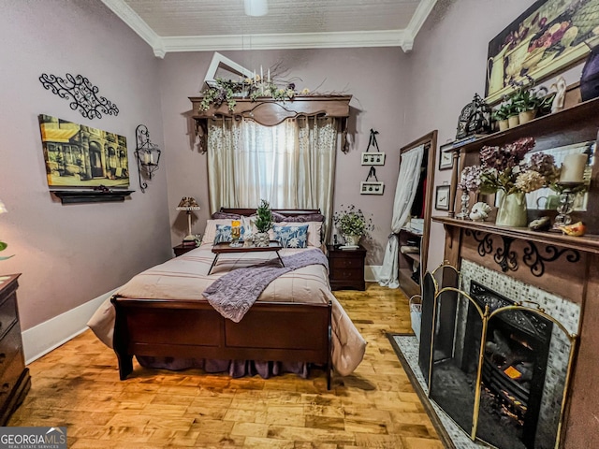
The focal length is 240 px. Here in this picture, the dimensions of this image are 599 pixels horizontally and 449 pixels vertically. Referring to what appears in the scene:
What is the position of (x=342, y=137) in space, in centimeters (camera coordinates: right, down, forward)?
(62, -127, 359)

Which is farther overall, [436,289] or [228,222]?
[228,222]

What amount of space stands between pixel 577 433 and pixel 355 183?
10.1 ft

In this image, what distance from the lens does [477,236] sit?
1697 mm

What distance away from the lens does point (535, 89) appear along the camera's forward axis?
55.9 inches

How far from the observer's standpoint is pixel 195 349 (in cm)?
179

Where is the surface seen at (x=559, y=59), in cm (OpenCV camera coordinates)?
(134, -85, 126)

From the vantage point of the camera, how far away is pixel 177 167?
12.5 feet

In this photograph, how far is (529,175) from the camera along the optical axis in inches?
44.4

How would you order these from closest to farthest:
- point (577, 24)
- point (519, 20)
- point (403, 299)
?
1. point (577, 24)
2. point (519, 20)
3. point (403, 299)

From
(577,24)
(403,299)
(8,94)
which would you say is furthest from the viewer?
(403,299)

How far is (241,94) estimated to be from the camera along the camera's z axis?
3.44 meters

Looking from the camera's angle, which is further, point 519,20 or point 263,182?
point 263,182

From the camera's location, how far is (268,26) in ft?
10.6

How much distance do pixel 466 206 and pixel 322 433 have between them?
1.70m

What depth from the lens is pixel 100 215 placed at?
265 cm

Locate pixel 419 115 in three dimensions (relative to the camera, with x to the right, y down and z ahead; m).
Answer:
(1.50, -1.36, 3.04)

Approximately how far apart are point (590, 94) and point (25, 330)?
12.3 ft

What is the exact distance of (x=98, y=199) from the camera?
8.55 feet

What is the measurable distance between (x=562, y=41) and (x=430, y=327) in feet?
5.86

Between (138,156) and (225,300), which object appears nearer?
(225,300)

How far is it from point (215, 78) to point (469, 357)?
4.23 meters

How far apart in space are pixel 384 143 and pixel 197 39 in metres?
3.08
